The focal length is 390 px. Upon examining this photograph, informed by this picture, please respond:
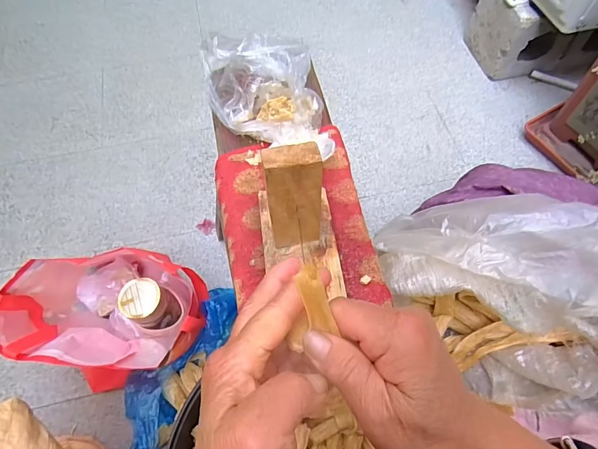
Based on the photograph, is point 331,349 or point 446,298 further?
point 446,298

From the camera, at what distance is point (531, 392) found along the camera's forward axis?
52.7 cm

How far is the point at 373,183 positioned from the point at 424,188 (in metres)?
0.122

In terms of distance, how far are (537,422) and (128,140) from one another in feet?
3.408

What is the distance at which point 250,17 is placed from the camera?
1.237 m

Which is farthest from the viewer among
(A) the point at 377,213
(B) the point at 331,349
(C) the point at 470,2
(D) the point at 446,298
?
(C) the point at 470,2

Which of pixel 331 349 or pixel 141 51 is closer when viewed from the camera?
pixel 331 349

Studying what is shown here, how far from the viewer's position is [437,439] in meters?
0.177

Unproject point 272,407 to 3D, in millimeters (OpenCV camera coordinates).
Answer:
(-11, 77, 163)

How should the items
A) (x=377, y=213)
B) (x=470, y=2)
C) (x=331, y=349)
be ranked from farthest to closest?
(x=470, y=2)
(x=377, y=213)
(x=331, y=349)

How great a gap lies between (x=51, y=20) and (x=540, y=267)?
1594 mm

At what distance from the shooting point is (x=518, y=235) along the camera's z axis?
450mm

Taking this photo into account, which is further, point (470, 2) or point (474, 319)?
point (470, 2)

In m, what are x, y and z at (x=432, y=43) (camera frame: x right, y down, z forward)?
(0.398, -0.536, 1.149)

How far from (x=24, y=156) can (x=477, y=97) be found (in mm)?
1216

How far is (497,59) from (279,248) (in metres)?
0.962

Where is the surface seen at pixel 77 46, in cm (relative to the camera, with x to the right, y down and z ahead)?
(-70.3, -56.4, 122.7)

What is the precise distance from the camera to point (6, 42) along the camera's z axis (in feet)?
4.130

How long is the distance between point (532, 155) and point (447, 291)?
703 mm

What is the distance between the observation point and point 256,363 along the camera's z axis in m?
0.192

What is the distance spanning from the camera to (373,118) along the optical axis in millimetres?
1032

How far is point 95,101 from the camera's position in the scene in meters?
1.088

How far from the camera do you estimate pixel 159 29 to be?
1237 mm
